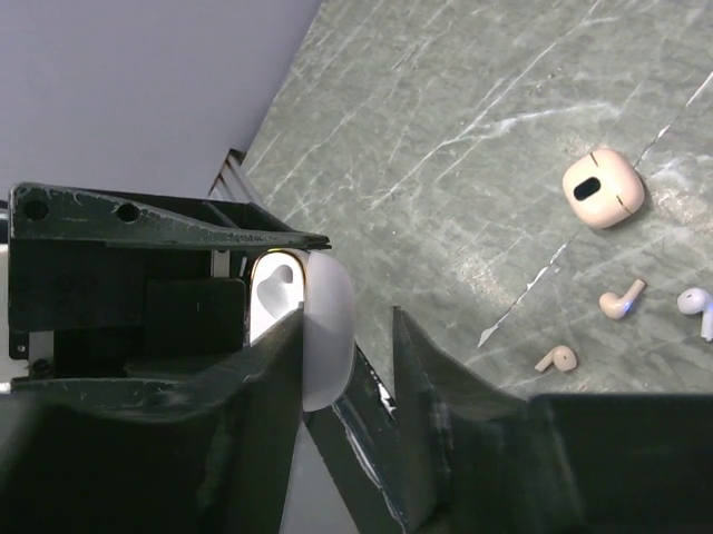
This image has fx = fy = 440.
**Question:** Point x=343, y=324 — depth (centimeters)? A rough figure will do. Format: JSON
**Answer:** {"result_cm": 14}

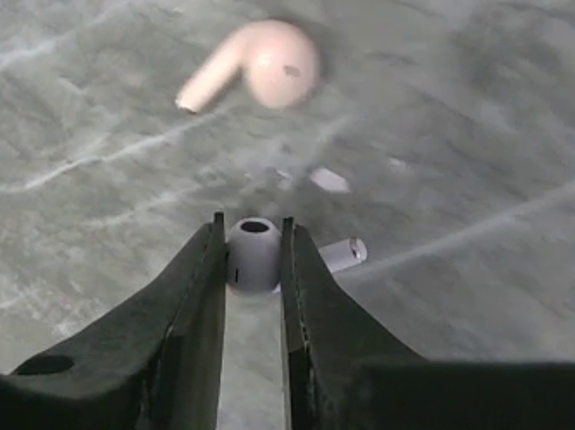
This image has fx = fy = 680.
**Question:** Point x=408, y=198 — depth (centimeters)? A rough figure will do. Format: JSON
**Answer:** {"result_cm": 16}

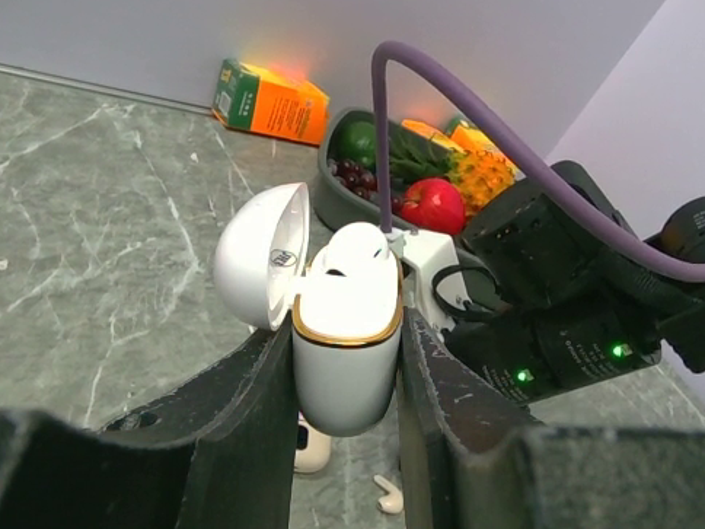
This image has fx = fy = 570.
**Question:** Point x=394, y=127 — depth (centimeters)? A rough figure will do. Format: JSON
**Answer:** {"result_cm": 78}

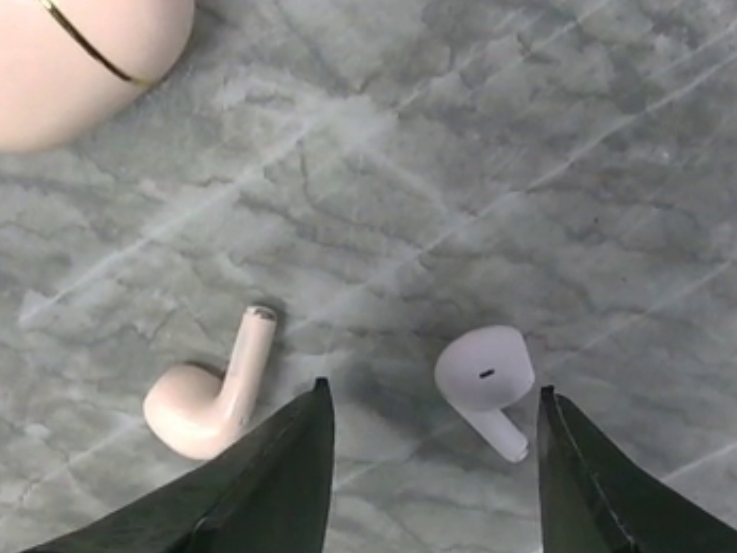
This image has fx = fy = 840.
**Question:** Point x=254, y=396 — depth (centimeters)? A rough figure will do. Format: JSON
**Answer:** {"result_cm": 15}

